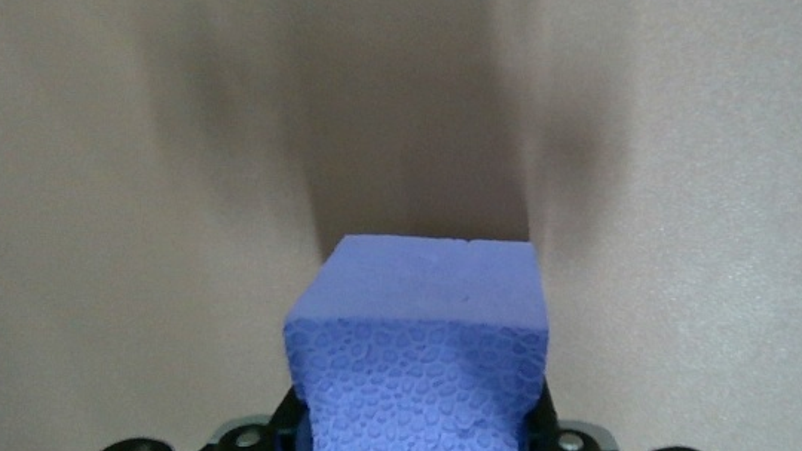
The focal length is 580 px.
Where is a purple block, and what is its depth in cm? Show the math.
Position in the image: (418, 334)
Endpoints: (296, 388), (539, 388)
Size in the image = 539 - 296 = 243 px
Real size ≈ 5.5 cm
Distance = focal length × real size / size in the image = 580 × 5.5 / 243 = 13.1 cm
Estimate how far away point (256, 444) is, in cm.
11.3
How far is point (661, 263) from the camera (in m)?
0.175
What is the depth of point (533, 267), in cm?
15.5
